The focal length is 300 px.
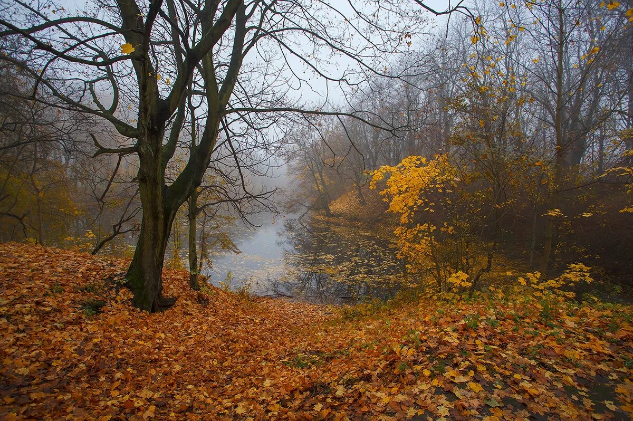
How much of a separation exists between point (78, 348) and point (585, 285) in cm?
1386

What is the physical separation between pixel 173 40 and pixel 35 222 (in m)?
15.0

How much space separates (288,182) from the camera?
53.9 meters

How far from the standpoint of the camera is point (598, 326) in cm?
374

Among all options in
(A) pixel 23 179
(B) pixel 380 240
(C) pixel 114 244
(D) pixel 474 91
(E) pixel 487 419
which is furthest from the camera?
(B) pixel 380 240

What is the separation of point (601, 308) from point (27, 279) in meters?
9.12

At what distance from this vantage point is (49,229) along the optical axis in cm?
1593

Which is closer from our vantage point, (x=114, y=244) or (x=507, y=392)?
(x=507, y=392)

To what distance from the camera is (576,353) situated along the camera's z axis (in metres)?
3.11

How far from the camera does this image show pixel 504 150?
7121 mm

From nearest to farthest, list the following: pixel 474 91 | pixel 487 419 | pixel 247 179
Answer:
pixel 487 419 < pixel 474 91 < pixel 247 179

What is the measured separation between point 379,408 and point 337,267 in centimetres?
1194

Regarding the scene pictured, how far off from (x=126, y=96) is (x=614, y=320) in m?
9.31

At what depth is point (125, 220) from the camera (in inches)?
302

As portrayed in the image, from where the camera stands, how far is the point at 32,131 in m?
7.81

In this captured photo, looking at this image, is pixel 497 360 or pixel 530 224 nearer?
pixel 497 360

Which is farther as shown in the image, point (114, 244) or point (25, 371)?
point (114, 244)

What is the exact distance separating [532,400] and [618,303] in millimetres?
9478

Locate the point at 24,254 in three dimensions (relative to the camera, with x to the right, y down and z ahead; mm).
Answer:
(-6015, 895, 6188)

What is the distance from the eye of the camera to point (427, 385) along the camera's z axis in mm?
2873

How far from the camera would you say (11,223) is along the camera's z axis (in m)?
14.4

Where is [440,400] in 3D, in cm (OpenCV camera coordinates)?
(108, 166, 263)

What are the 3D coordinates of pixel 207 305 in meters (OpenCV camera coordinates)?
(-2.67, 2.32, 7.33)
